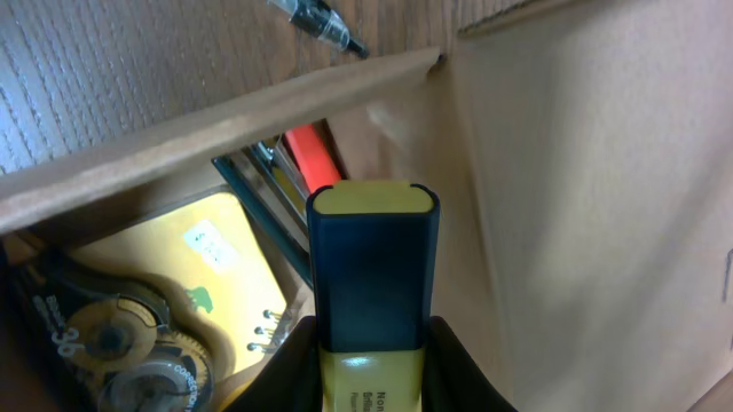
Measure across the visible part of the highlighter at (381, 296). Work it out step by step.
True size ≈ 2.4 cm
Opposite edges: (315, 296), (431, 296)
Size in pixels = 431 − 315 = 116 px
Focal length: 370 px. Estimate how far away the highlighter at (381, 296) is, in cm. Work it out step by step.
Distance from the camera = focal length × true size / size in pixels = 370 × 2.4 / 116 = 7.7 cm
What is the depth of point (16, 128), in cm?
12.3
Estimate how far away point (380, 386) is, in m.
0.082
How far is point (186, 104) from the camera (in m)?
0.142
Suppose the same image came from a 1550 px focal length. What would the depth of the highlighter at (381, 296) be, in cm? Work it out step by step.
Distance from the camera = focal length × true size / size in pixels = 1550 × 2.4 / 116 = 32.1 cm
